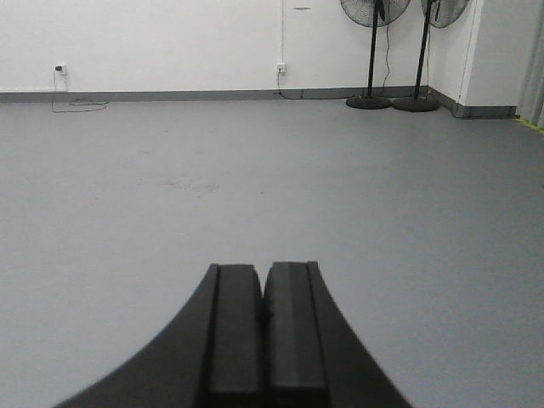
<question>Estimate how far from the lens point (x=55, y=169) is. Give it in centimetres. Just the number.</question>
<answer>248.9</answer>
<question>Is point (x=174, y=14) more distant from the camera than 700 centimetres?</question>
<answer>no</answer>
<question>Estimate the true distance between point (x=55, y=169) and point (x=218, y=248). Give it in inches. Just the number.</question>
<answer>53.2</answer>
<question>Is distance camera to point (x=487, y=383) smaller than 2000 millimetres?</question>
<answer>yes</answer>
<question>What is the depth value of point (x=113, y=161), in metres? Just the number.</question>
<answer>2.583</answer>
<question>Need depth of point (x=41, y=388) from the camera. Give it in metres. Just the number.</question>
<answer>1.114</answer>
